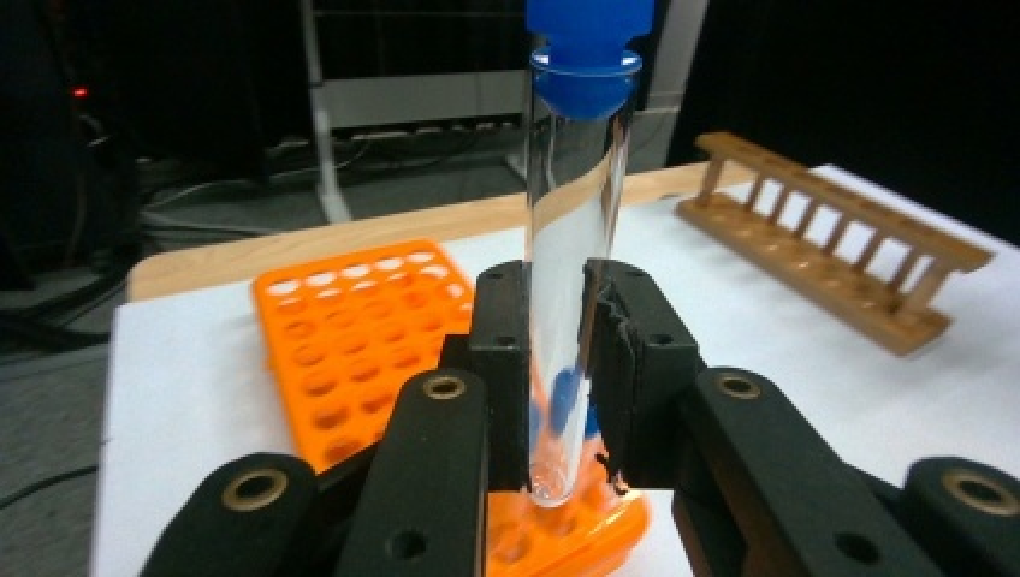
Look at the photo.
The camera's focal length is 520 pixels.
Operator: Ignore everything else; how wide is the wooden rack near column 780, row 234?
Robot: ~8.9 cm
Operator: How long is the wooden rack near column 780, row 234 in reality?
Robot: ~21.4 cm
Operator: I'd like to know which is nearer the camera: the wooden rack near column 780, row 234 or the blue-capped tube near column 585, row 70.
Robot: The blue-capped tube
